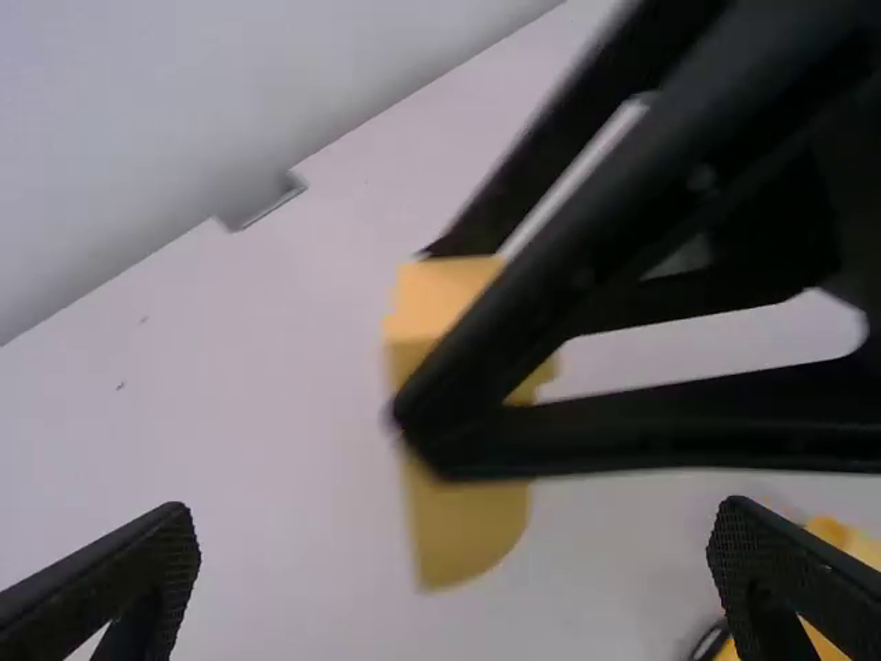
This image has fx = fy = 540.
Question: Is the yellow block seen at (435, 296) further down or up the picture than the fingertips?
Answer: up

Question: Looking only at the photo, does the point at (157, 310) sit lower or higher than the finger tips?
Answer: higher

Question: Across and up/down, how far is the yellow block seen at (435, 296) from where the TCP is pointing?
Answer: 3 millimetres to the left, then 40 millimetres up

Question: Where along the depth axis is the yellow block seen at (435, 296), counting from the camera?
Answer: approx. 88 millimetres

